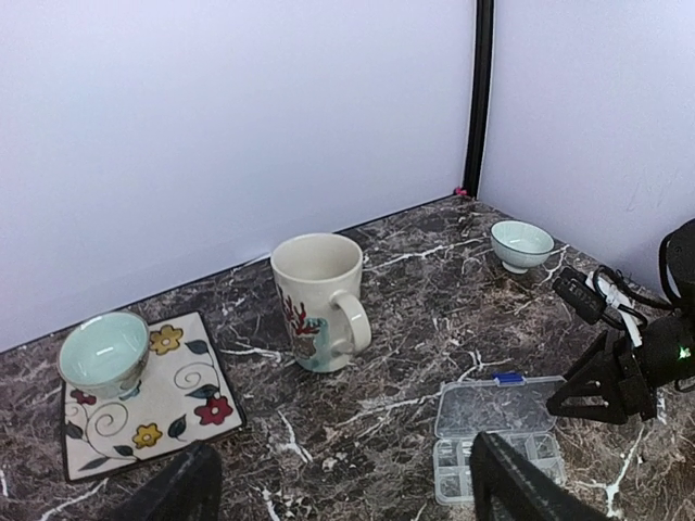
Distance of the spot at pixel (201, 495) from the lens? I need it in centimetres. 8.4
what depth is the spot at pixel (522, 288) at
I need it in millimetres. 540
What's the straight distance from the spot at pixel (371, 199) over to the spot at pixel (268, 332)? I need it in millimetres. 387
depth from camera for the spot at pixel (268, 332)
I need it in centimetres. 47.7
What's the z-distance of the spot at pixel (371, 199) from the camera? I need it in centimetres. 75.1
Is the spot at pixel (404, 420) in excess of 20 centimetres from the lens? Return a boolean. True
